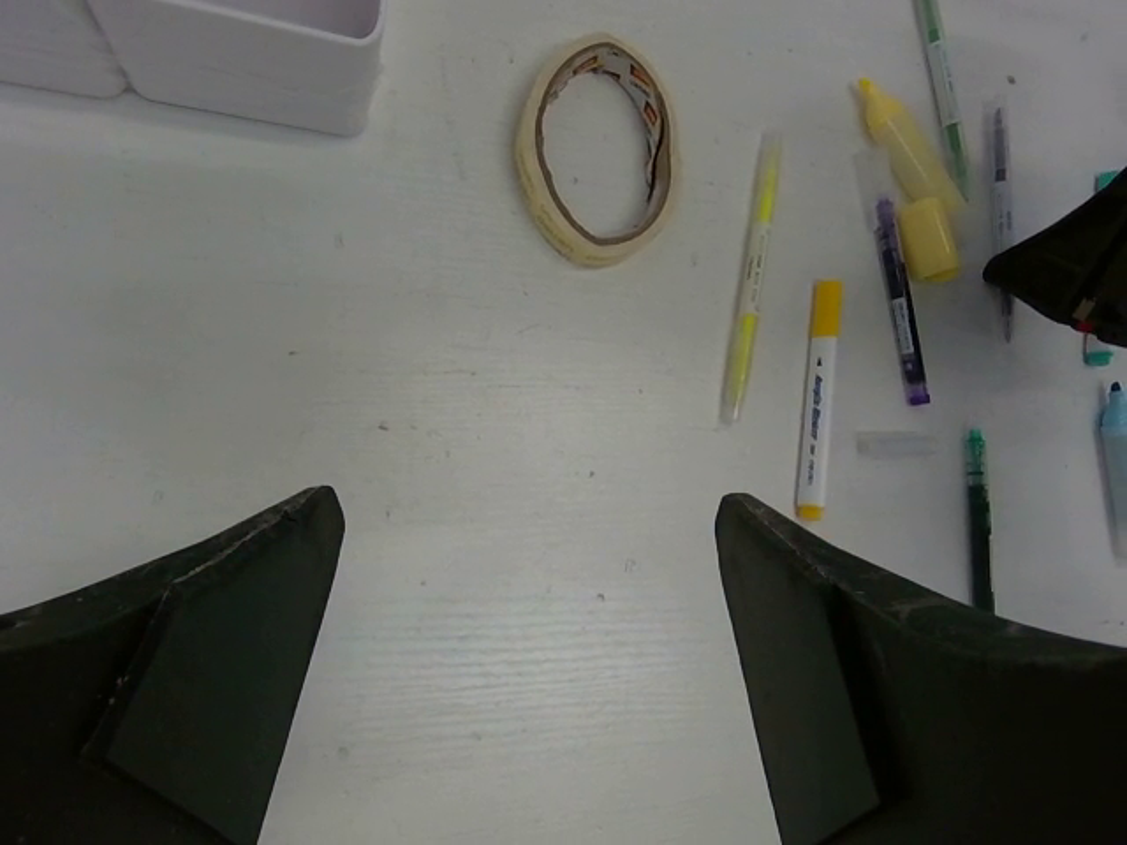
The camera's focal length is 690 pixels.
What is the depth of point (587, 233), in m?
0.31
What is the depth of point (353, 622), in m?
0.28
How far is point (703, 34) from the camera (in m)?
0.35
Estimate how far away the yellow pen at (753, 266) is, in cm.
36.6
